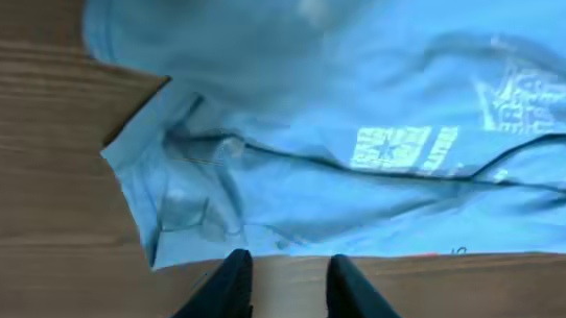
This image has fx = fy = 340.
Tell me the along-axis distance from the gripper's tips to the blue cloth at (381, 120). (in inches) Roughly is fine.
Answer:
5
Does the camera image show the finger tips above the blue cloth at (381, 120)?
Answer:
no
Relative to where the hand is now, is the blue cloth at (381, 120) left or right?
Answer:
right
